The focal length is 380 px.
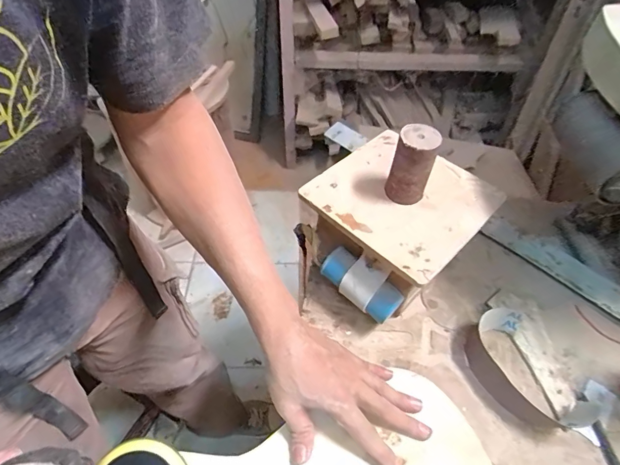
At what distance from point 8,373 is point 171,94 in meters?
0.306

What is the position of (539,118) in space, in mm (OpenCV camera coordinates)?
(754, -374, 1266)

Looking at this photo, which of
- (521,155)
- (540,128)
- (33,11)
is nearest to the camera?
(33,11)

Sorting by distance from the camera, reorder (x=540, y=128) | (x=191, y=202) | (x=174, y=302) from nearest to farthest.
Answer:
(x=191, y=202) < (x=174, y=302) < (x=540, y=128)

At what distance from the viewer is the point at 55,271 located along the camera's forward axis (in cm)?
36.7

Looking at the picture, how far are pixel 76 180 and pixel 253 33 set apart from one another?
151.6 cm

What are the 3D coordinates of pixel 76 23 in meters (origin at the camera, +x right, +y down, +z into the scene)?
(-0.137, -0.123, 0.226)

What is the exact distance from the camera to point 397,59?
141.3 cm

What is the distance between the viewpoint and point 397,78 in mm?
1477

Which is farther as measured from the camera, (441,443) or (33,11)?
(441,443)

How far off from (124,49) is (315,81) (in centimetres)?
125.5

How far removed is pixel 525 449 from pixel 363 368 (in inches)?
8.24

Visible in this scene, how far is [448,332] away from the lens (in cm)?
52.3

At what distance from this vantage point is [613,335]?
0.526 metres

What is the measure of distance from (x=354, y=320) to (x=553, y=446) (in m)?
0.264

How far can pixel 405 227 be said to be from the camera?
46.5cm

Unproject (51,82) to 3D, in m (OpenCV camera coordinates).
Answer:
(-0.153, -0.088, 0.227)

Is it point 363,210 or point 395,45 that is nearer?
point 363,210

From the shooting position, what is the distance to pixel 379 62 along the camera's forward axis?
141.2 centimetres

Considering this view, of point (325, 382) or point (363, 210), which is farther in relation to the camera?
point (363, 210)

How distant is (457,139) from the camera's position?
168.8 centimetres

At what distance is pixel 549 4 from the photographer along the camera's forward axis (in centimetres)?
112.2

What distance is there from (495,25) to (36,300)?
4.801ft
